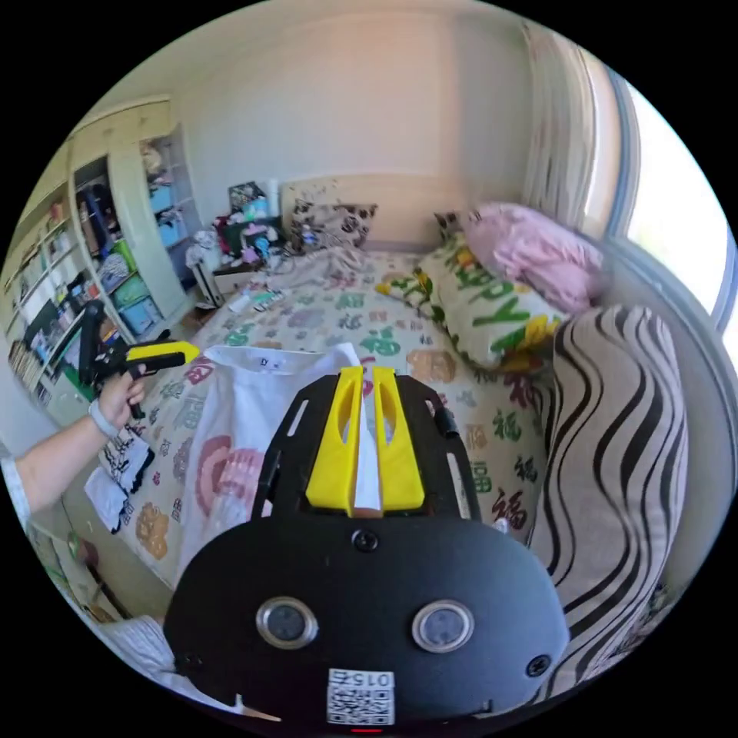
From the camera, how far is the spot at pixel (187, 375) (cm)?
70.1 centimeters
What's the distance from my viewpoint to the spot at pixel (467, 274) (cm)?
81.2 centimeters
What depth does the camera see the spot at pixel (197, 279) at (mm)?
1495 millimeters
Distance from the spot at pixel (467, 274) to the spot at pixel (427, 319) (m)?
0.265 meters
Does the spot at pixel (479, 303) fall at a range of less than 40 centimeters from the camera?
No
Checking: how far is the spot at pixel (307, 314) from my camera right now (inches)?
37.4 inches
